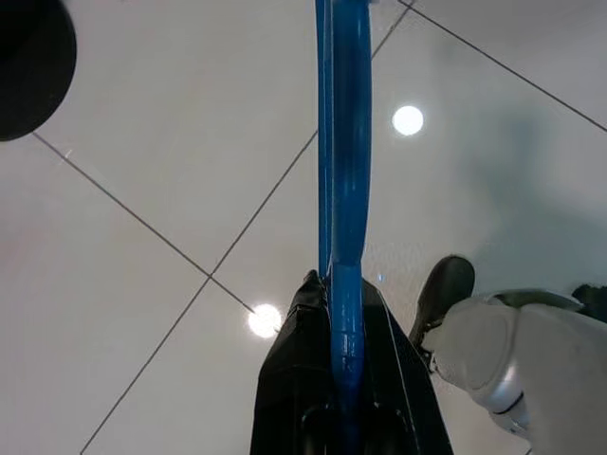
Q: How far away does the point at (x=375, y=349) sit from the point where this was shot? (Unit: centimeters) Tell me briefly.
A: Estimated at 7.1 centimeters.
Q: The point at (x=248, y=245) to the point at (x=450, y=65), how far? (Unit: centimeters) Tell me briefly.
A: It's about 41.8 centimeters.
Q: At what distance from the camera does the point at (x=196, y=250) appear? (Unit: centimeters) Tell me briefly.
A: Roughly 64.1 centimeters.
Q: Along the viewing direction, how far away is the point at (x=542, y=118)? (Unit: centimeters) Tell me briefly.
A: 56.9 centimeters, roughly.
